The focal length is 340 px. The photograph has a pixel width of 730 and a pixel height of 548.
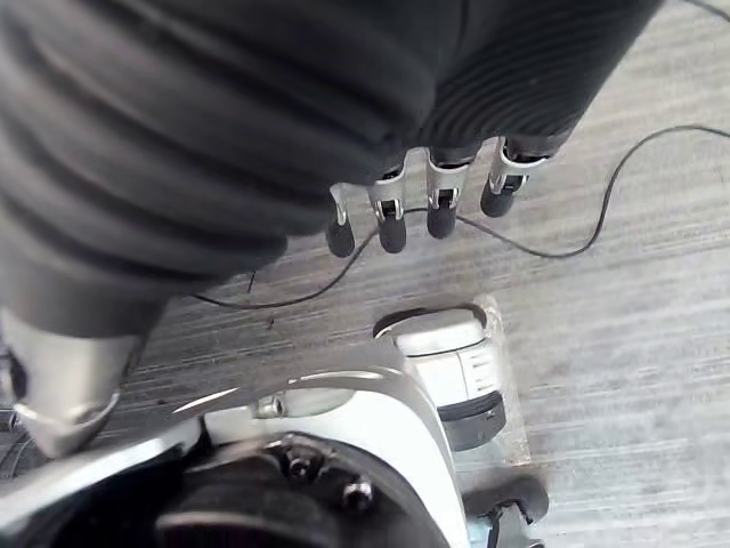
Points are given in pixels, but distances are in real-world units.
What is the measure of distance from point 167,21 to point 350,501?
0.09m

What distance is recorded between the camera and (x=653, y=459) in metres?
0.53

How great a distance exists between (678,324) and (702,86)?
0.38 meters

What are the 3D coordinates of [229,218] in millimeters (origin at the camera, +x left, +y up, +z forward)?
(22, 12, 59)

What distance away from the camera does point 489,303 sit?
58.0 centimetres

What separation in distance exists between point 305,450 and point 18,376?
62mm

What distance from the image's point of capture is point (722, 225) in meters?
0.52

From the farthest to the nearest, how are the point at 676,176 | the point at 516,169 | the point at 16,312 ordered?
the point at 676,176
the point at 516,169
the point at 16,312

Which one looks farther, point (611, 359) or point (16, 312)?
point (611, 359)

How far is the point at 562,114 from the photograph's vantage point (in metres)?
0.08

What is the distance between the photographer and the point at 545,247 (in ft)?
1.85

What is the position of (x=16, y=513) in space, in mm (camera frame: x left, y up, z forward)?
(69, -46, 67)

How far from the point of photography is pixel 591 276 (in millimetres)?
552

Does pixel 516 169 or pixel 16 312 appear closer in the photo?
pixel 16 312

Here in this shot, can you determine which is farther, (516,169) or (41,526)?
(516,169)

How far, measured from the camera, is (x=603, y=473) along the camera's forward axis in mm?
544

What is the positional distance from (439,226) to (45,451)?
0.643ft

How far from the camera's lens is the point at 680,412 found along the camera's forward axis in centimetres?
52.5

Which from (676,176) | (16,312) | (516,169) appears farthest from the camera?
(676,176)

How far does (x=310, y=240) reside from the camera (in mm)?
644

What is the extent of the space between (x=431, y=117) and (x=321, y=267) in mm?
568

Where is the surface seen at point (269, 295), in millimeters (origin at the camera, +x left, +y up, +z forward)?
(166, -14, 658)

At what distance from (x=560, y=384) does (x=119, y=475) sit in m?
0.63
